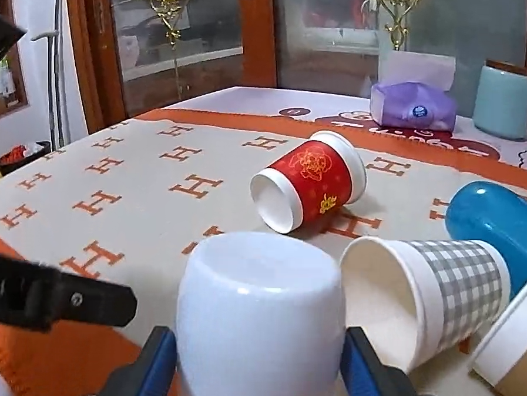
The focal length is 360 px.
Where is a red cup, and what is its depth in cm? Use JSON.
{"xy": [319, 176], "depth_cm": 27.0}
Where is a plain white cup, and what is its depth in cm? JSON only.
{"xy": [261, 301], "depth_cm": 9.4}
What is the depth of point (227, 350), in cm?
9.8
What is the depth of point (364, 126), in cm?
54.4
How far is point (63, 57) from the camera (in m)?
1.18
